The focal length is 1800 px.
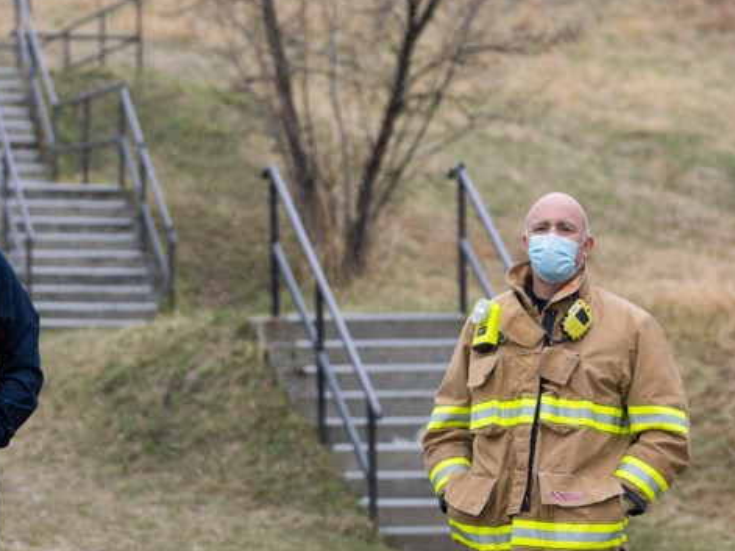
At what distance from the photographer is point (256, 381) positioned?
488 inches

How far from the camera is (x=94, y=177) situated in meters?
19.2

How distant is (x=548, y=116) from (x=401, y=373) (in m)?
12.9

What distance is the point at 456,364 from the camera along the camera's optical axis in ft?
17.0

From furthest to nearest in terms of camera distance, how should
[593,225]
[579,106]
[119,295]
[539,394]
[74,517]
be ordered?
[579,106] → [593,225] → [119,295] → [74,517] → [539,394]

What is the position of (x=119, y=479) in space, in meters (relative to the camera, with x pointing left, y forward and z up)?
(1.64, 11.86, -1.35)

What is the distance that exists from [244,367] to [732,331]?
12.4 feet

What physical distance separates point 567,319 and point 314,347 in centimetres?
710

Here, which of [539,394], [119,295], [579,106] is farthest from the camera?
[579,106]

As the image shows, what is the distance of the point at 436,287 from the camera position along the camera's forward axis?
16389mm

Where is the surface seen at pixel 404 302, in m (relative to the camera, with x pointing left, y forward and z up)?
(-0.30, 14.82, -0.22)

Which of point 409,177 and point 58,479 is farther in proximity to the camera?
point 409,177

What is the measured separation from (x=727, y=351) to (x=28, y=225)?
6.52m

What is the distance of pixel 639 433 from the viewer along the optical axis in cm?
494

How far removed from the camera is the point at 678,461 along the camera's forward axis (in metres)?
4.91

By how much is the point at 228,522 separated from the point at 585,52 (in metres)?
18.1

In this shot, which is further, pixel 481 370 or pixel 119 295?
pixel 119 295

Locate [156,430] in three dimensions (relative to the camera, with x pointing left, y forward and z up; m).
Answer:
(1.45, 12.40, -1.07)

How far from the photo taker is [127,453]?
483 inches

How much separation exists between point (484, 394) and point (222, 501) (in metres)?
6.52

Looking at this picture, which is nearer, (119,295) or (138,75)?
(119,295)

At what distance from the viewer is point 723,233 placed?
2033cm

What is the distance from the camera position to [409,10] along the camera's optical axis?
16.4 meters
